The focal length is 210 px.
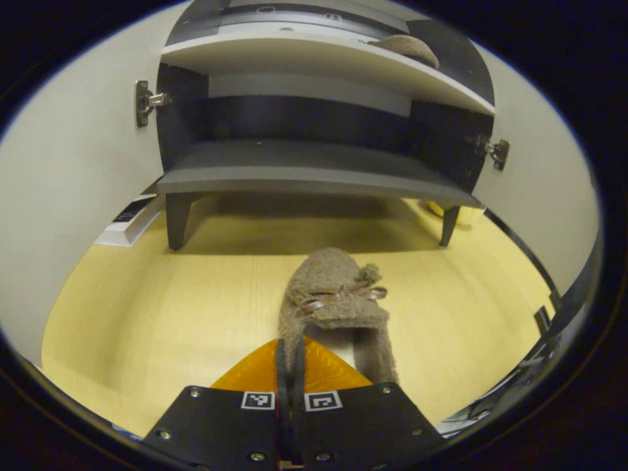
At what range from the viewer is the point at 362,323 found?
0.133 metres

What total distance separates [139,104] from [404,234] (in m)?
0.412

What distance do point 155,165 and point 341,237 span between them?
26.4 cm

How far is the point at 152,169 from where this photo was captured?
0.502ft

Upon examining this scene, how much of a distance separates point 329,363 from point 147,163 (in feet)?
0.780

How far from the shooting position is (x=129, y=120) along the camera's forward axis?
0.306 ft

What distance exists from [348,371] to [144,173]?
23.8 centimetres

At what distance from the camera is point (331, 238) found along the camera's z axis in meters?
0.301

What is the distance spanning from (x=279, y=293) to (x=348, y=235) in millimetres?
150

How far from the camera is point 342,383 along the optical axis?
0.246ft

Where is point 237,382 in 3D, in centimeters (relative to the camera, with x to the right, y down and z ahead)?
(-3.3, 7.9, 7.0)

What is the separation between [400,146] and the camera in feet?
1.474

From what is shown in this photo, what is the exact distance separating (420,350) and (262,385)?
0.180m

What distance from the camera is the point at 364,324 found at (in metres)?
0.134

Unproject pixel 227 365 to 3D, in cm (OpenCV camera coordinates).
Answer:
(-6.9, 12.8, 13.6)

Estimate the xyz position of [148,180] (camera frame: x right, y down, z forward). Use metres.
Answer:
(-0.158, -0.063, 0.149)

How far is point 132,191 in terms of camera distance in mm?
127

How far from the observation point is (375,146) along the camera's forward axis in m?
0.437
